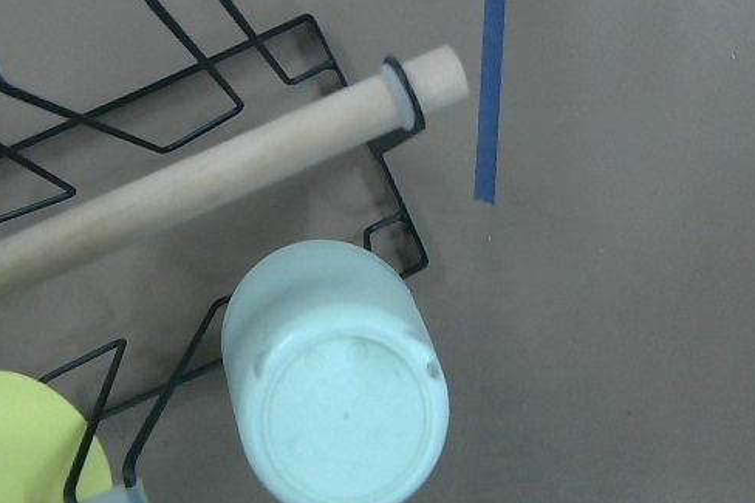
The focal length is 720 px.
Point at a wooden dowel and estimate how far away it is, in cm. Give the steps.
Location: (330, 126)
Opposite edges: (94, 199), (115, 247)
Size in pixels = √((115 − 94)² + (247 − 199)²) = 52 px
Physical size ≈ 1.3 cm
Depth = focal length × physical size / size in pixels = 720 × 1.3 / 52 = 18.0 cm
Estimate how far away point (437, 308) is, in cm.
34.9
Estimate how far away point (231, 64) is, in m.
0.353
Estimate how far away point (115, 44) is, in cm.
35.3
